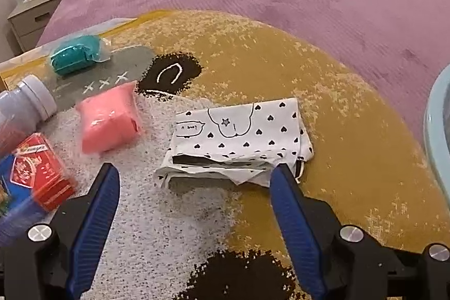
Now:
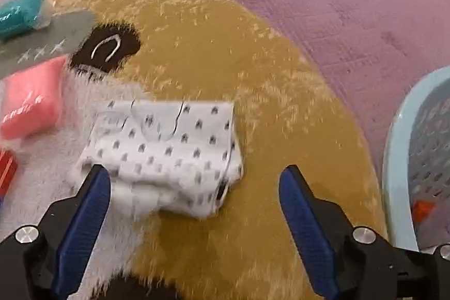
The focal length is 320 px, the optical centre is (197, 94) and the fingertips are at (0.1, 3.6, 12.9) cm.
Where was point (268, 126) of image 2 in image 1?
[327, 115]
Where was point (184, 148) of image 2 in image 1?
[259, 140]
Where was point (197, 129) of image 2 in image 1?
[269, 122]
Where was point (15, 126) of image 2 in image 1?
[99, 139]
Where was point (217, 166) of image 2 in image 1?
[292, 148]
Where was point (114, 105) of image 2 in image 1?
[191, 114]
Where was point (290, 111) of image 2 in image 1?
[341, 103]
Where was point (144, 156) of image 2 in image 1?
[224, 152]
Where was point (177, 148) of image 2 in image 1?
[253, 140]
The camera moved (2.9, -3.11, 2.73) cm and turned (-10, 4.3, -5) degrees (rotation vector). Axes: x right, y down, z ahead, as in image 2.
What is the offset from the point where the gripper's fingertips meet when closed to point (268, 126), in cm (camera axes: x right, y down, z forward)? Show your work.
In image 1: (327, 115)
Lens distortion: small
With the camera's turn undone = (327, 115) rotated by (10, -4.3, 5) degrees = (300, 69)
Disparity in y = 69 - 126 = -57 px
Pixels from centre = 69 - 94 = -25 px
Depth = (focal length · move down - pixels from centre · move ahead) / disparity = (320 · (-3.11) - (-25) · 2.73) / (-57) = (-995.2 - (-68.25)) / (-57) = -926.95 / (-57) = 16.3 cm
Right of the camera = (x - centre x) · depth / focal length = (268 - 197) · 16.3 / 320 = 3.6 cm
Down from the camera = (y - centre y) · depth / focal length = (126 - 94) · 16.3 / 320 = 1.6 cm
From the fingertips = (right, down, depth) - fingertips = (3.6, 1.6, 16.3) - (0.1, 3.6, 12.9) = (3.5, -2.0, 3.4) cm
Would closing now pinch that exact spot? no
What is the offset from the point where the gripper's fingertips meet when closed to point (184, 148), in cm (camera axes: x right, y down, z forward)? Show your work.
In image 1: (259, 140)
Lens distortion: small
With the camera's turn undone = (259, 140) rotated by (10, -4.3, 5) degrees = (232, 88)
Disparity in y = 88 - 148 = -60 px
Pixels from centre = 88 - 94 = -6 px
Depth = (focal length · move down - pixels from centre · move ahead) / disparity = (320 · (-3.11) - (-6) · 2.73) / (-60) = (-995.2 - (-16.38)) / (-60) = -978.82 / (-60) = 16.3 cm
Right of the camera = (x - centre x) · depth / focal length = (184 - 197) · 16.3 / 320 = -0.7 cm
Down from the camera = (y - centre y) · depth / focal length = (148 - 94) · 16.3 / 320 = 2.8 cm
From the fingertips = (right, down, depth) - fingertips = (-0.7, 2.8, 16.3) - (0.1, 3.6, 12.9) = (-0.8, -0.8, 3.4) cm
Would closing now pinch that exact spot? no
